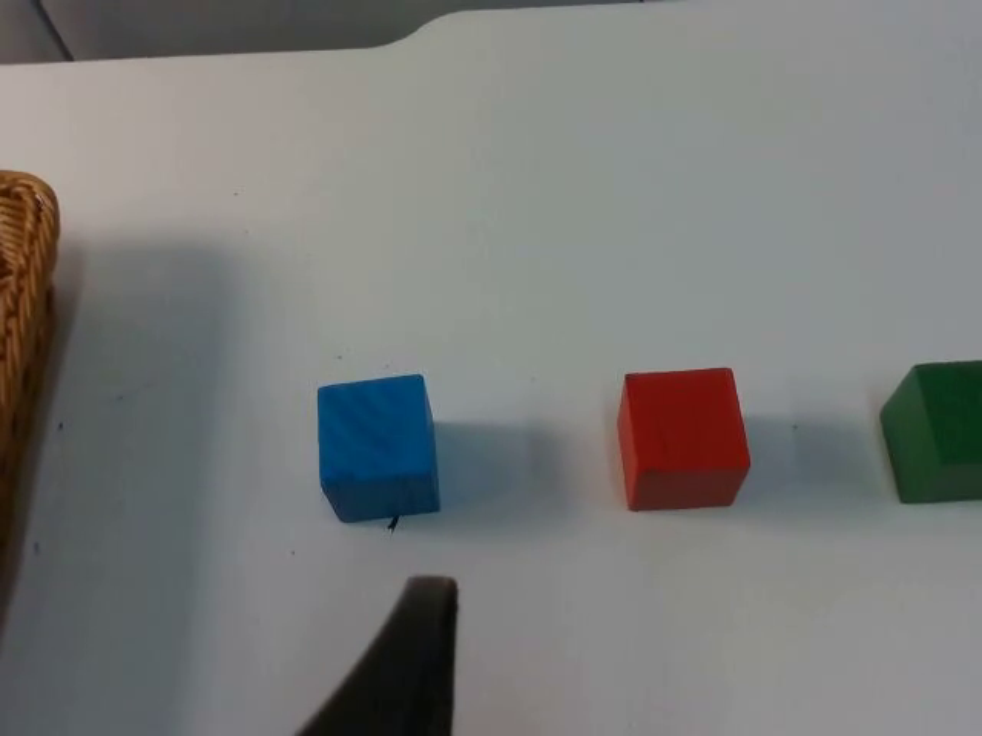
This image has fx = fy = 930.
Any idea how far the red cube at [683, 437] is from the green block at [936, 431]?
Somewhere around 10.4 centimetres.
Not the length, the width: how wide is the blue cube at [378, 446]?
About 4.9 centimetres, judging by the image.
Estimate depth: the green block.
About 39.3 centimetres.
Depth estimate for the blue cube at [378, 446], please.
Roughly 40.1 centimetres.
